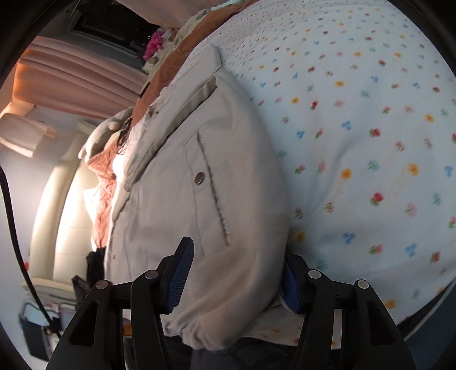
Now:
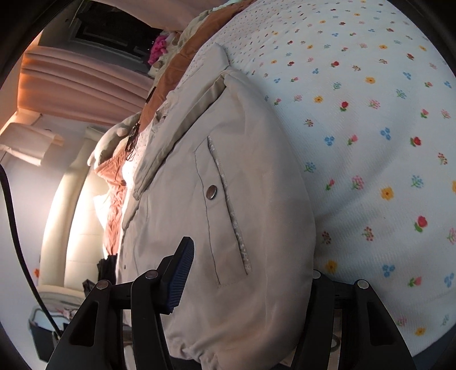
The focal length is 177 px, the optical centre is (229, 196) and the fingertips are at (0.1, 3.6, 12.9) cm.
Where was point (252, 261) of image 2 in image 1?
[233, 234]
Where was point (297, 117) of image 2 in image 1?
[276, 116]
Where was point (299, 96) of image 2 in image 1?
[279, 98]
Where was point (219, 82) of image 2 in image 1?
[211, 82]
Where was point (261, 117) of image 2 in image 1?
[245, 115]
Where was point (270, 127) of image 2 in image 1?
[250, 124]
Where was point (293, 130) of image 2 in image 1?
[271, 126]
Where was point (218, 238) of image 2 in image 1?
[204, 216]
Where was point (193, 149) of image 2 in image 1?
[183, 142]
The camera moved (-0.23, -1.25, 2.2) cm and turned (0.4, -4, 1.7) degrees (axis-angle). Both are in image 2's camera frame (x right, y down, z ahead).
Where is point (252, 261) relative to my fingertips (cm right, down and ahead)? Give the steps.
In image 1: (233, 234)
Lens distortion: too large to triangulate
Depth by eye ≈ 11.0 cm
Right of the camera ≈ 1.5 cm
Down from the camera ≈ 4.3 cm
Offset = (right, down, depth) − fingertips = (1.5, 4.3, 11.0) − (0.1, 3.6, 12.9) = (1.4, 0.7, -1.9) cm
Is that point where the fingertips would close? yes
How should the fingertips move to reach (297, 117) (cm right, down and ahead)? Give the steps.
In image 1: (276, 116)
Lens distortion: too large to triangulate
Depth by eye ≈ 11.4 cm
Right of the camera ≈ 5.0 cm
Down from the camera ≈ -5.8 cm
Offset = (right, down, depth) − fingertips = (5.0, -5.8, 11.4) − (0.1, 3.6, 12.9) = (4.9, -9.4, -1.5) cm
Is that point where the fingertips would close? no
